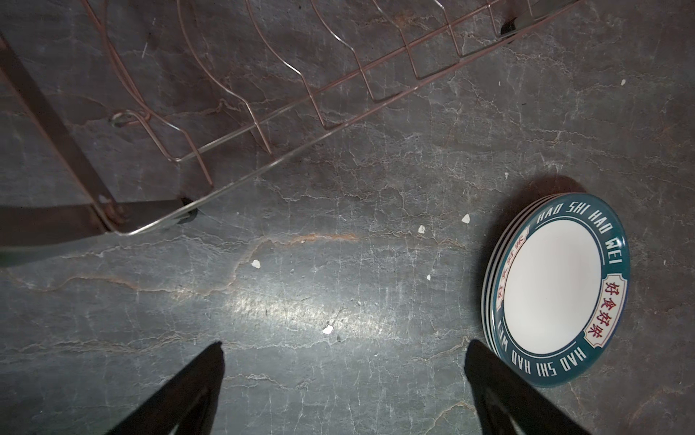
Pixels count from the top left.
Distance the end effector must still advance to draw level with the teal-rimmed plate @ (561, 280)? Answer: around 14.0 centimetres
left or right of the jaws: the teal-rimmed plate @ (561, 280) Answer: right
